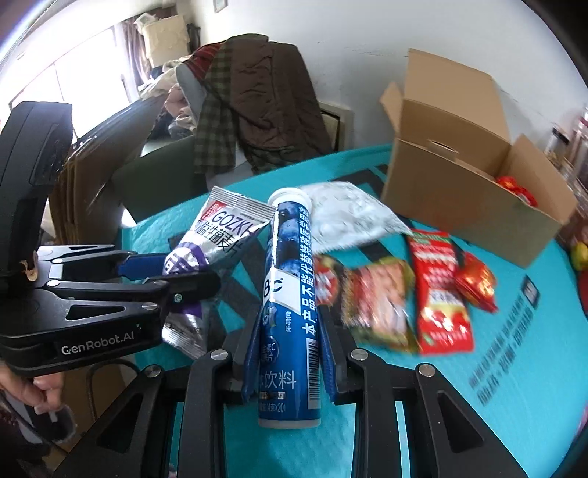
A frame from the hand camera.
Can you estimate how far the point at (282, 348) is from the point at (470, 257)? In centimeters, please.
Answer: 20.7 centimeters
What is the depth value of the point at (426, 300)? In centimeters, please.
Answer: 15.8 centimeters
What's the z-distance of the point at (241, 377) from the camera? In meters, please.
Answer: 0.069 meters
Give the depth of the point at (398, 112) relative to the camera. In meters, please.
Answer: 0.224 meters
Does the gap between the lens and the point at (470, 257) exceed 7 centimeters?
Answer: yes
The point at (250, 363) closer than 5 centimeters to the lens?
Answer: no
